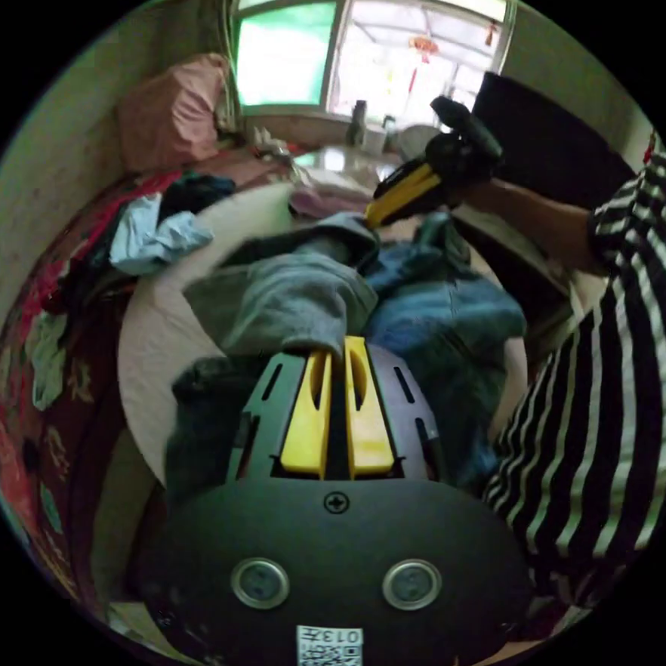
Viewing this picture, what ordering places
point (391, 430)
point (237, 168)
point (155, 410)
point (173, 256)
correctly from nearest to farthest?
point (391, 430)
point (155, 410)
point (173, 256)
point (237, 168)

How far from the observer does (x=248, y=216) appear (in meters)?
0.529

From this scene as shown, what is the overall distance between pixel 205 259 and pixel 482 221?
95.4cm

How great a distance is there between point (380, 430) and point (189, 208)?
85.5 cm

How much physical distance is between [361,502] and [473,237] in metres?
0.874

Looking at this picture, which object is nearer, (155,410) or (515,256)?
(155,410)

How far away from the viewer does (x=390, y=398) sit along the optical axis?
0.267 ft

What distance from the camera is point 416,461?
0.191 feet

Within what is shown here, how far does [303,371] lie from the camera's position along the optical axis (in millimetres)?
97

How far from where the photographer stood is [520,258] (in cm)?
59.8

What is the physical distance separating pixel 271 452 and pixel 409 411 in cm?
5.3

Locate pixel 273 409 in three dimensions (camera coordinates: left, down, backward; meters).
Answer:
(0.023, 0.029, -0.077)

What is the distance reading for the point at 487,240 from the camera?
61.5cm

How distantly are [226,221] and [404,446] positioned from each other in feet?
2.156

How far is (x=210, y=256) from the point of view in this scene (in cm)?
44.1

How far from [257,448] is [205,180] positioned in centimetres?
89.8

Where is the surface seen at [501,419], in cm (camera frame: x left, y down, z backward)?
(-35.0, 17.7, -33.2)

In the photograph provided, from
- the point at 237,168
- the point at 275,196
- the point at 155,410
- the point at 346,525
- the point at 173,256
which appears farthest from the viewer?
the point at 237,168

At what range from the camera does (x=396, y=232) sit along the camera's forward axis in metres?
0.565

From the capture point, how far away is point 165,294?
0.377 metres

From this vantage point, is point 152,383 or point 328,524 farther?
point 152,383

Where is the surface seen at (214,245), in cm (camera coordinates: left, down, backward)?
(29.6, -21.9, -45.9)
